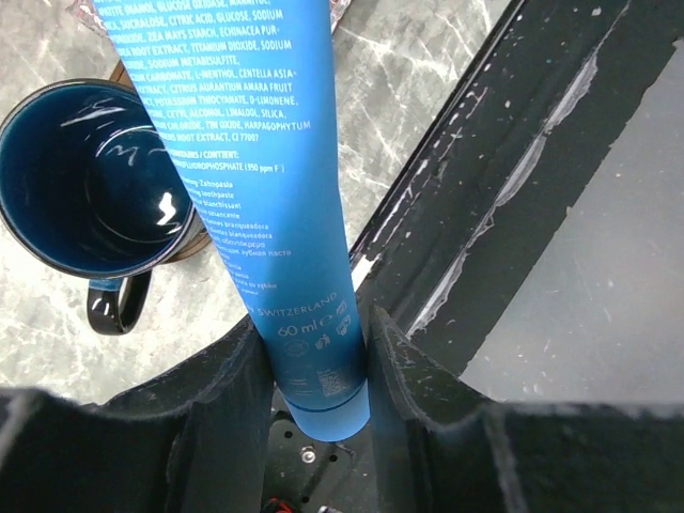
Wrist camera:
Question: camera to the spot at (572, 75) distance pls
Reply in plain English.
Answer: The spot at (572, 75) sits 13.1 inches from the camera.

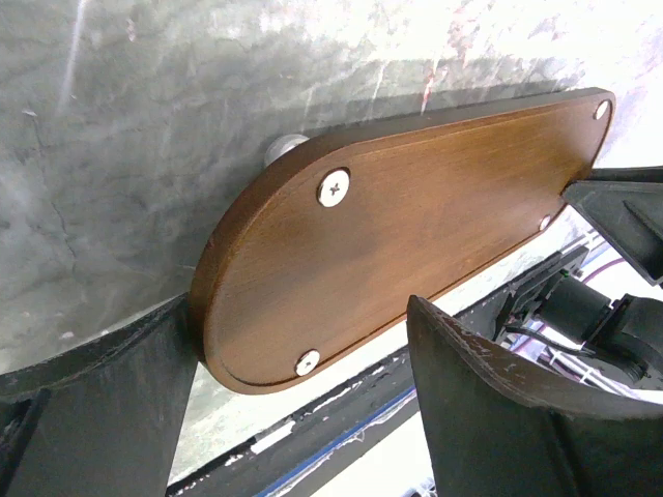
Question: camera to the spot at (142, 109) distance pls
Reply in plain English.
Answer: The spot at (142, 109) sits 4.5 inches from the camera.

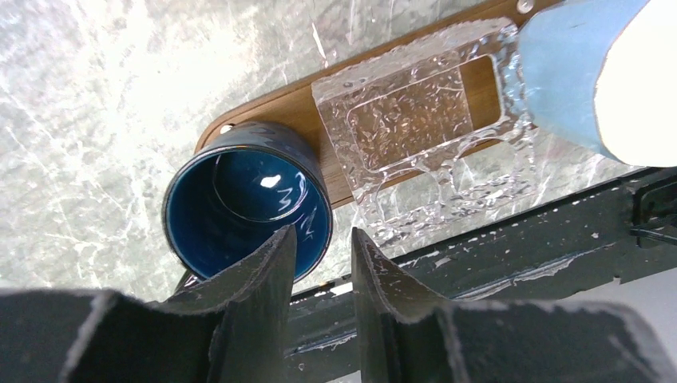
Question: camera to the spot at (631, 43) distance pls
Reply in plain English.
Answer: The spot at (631, 43) sits 5.4 inches from the camera.

